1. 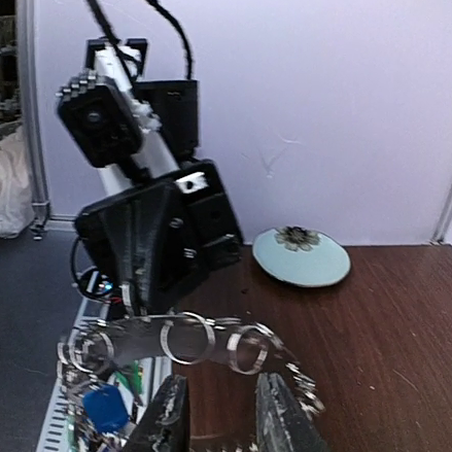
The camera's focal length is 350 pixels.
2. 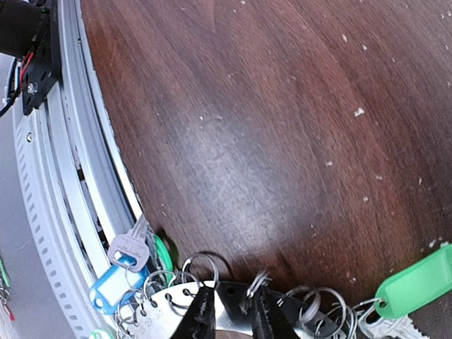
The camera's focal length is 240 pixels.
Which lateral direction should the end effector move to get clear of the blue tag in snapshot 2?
right
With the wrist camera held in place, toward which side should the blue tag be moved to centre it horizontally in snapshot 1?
right
